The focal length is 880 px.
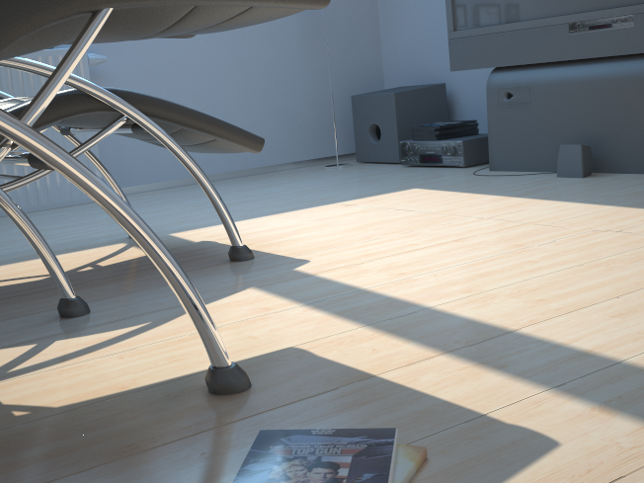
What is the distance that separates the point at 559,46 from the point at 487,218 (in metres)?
1.35

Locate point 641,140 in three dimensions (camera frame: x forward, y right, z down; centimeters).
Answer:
(367, 131, -42)

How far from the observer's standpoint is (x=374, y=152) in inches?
203

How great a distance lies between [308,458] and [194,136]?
171cm

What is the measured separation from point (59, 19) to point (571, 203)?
220 centimetres

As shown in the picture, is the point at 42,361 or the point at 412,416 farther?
the point at 42,361

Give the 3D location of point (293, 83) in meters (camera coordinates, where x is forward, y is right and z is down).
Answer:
(5.28, -0.17, -0.96)

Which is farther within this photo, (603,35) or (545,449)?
(603,35)

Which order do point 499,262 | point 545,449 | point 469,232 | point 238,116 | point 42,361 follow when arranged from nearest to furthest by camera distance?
point 545,449 < point 42,361 < point 499,262 < point 469,232 < point 238,116

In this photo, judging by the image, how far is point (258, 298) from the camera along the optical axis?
2.11 m

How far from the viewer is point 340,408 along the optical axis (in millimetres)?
1365

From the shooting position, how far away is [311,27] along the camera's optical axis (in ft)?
17.5

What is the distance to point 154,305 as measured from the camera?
213cm

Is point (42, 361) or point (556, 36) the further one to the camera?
point (556, 36)

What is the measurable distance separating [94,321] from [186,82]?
305 cm

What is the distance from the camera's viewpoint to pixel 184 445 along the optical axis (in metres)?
1.27

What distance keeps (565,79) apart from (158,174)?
7.26ft

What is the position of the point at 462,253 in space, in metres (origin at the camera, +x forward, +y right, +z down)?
(2.43, 0.38, 0.03)

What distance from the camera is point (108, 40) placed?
168 centimetres

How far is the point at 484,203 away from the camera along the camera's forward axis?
3.27 m

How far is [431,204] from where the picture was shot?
11.0 ft

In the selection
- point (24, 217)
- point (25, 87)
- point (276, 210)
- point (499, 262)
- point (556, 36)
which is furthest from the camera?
point (25, 87)

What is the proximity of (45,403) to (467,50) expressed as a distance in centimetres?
328
